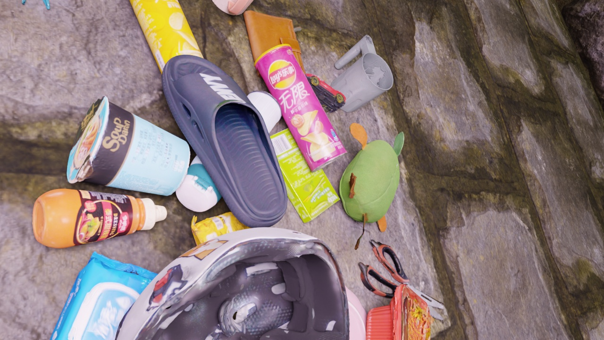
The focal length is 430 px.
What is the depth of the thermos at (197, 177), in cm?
65.2
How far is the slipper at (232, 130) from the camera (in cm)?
57.6
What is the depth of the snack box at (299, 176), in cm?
74.6
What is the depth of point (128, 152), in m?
0.49
